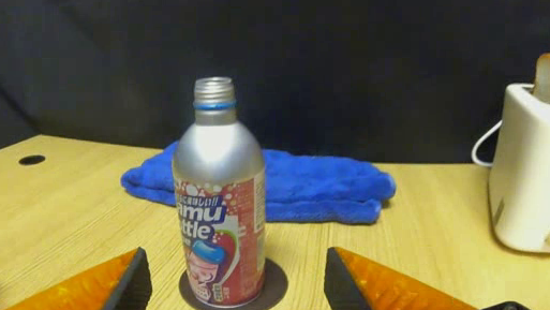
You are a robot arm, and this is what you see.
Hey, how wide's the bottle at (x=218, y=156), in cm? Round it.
6 cm.
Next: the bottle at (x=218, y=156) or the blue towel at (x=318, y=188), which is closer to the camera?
The bottle.
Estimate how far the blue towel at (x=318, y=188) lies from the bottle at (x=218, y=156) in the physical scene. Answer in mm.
222 mm.
